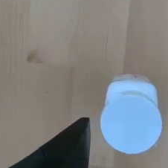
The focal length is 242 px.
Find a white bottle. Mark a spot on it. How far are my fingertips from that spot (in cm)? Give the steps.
Where the fingertips would meet: pixel (137, 127), depth: about 10.9 cm
White bottle: pixel (131, 119), depth: about 15.2 cm
Ahead = object depth - fingertip depth = 15.2 - 10.9 = 4.3 cm
Right of the fingertips: about 0.0 cm
Down from the fingertips: about 0.2 cm
Distance = sqrt(ahead^2 + right^2 + down^2) = sqrt(4.3^2 + 0.0^2 + 0.2^2) = 4.3 cm
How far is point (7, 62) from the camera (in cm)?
24.0
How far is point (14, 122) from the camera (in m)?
0.249
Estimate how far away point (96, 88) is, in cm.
23.7
